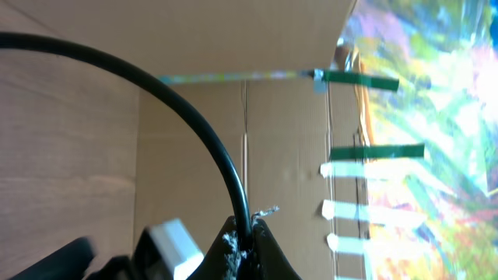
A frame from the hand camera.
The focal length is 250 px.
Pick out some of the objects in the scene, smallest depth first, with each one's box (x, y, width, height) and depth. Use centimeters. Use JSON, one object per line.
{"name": "white tape strip", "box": [327, 233, 103, 27], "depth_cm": 83.6}
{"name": "white tape strip", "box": [322, 200, 105, 29], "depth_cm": 85.5}
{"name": "green tape strip", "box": [330, 144, 95, 17], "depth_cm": 85.9}
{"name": "white tape strip", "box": [320, 162, 82, 18], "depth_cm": 87.0}
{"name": "colorful painted sheet", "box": [341, 0, 157, 279], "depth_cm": 88.1}
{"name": "green tape strip", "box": [322, 70, 77, 21], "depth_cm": 92.8}
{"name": "cardboard box", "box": [135, 79, 229, 200], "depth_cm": 93.0}

